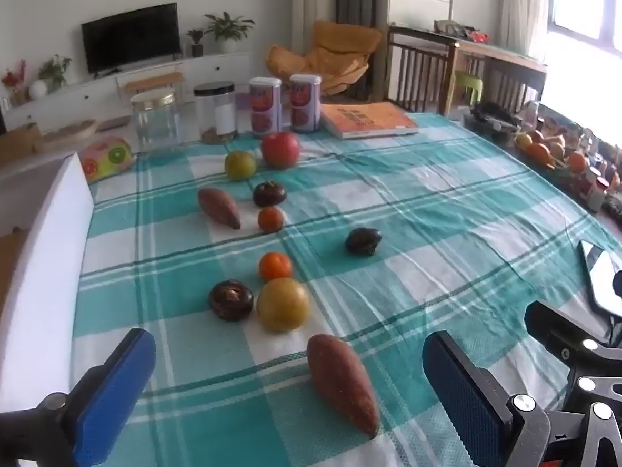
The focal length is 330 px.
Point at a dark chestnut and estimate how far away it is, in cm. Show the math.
Pixel: (231, 298)
Opposite edges: (215, 285), (247, 316)
Apparent span = sqrt((247 - 215)**2 + (316 - 285)**2) = 45 px
Actual span ~ 4.3 cm
Distance from the camera = focal length * actual span / apparent span = 330 * 4.3 / 45 = 31.5 cm
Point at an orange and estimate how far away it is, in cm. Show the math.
Pixel: (274, 264)
Opposite edges: (259, 268), (291, 262)
Apparent span = sqrt((291 - 259)**2 + (268 - 262)**2) = 33 px
Actual span ~ 3.4 cm
Distance from the camera = focal length * actual span / apparent span = 330 * 3.4 / 33 = 34.0 cm
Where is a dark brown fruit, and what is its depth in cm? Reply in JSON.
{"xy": [339, 374], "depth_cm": 22.6}
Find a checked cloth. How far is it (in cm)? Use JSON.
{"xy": [231, 440], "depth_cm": 21.4}
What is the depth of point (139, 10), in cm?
204.1
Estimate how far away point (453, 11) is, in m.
2.17
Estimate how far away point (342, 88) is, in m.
1.87
